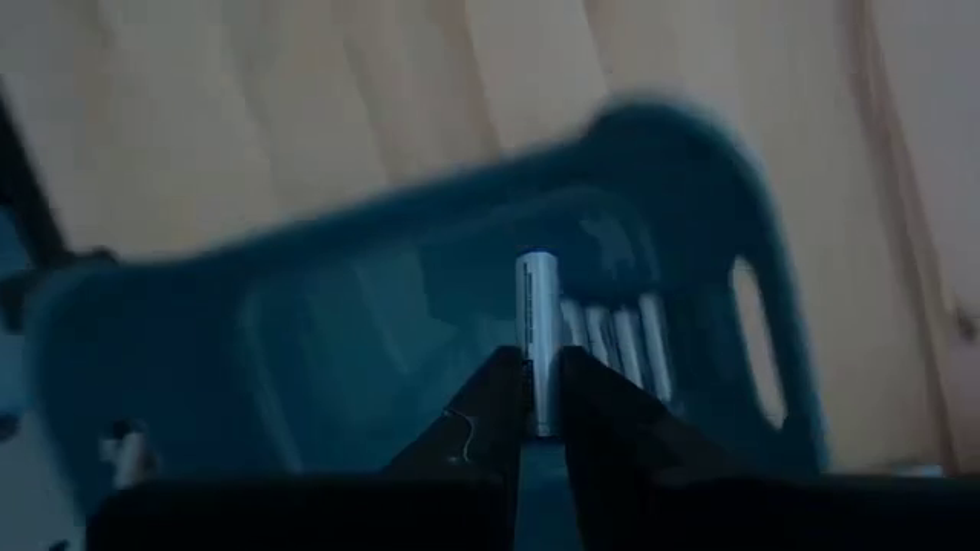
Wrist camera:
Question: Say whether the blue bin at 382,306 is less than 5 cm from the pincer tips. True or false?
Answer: false

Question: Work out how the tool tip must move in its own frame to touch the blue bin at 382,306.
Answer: left 5.5 cm; down 2.5 cm; forward 8.7 cm

